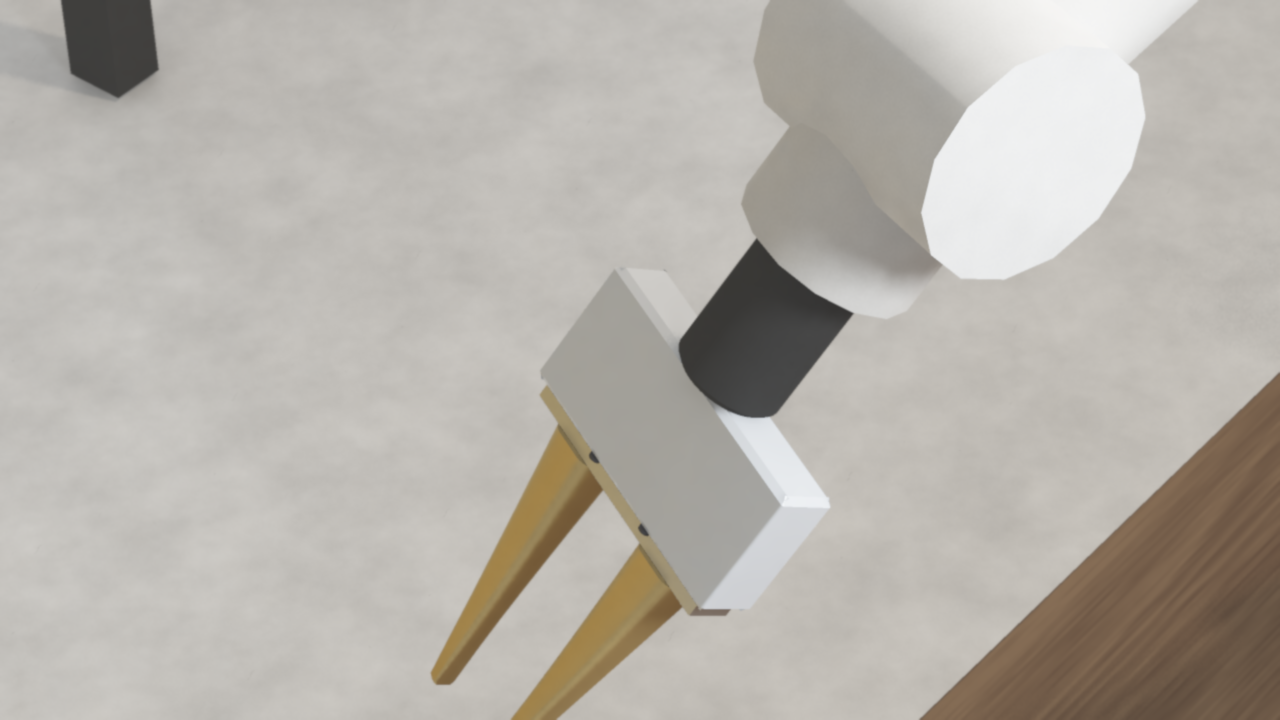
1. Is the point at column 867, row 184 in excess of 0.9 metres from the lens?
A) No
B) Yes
B
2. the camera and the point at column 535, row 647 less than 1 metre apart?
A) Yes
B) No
B
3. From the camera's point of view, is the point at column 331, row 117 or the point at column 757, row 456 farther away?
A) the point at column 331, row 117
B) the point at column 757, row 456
A
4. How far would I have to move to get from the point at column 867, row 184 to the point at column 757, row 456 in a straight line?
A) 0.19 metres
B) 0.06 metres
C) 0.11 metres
C
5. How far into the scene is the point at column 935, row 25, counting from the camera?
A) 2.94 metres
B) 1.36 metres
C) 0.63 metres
B
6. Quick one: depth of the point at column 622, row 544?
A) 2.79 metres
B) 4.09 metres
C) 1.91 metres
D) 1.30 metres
A
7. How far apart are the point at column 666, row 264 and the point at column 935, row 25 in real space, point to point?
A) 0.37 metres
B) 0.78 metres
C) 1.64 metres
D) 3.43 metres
C
